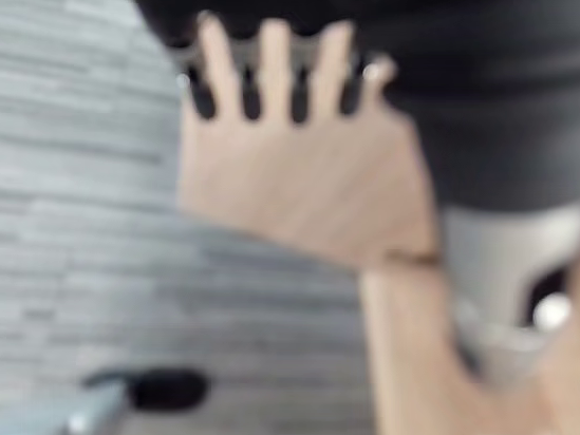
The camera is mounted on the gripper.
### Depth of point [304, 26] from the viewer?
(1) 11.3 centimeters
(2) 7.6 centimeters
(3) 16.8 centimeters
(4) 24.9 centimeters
2

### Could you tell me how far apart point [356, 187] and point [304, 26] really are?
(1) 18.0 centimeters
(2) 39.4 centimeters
2

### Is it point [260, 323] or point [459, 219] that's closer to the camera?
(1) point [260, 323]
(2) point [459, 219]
2

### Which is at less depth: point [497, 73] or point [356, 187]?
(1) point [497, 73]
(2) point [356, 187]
1

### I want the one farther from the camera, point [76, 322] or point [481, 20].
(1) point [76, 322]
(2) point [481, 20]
1

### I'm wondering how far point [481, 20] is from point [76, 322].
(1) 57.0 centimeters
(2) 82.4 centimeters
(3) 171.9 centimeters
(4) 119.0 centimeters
1

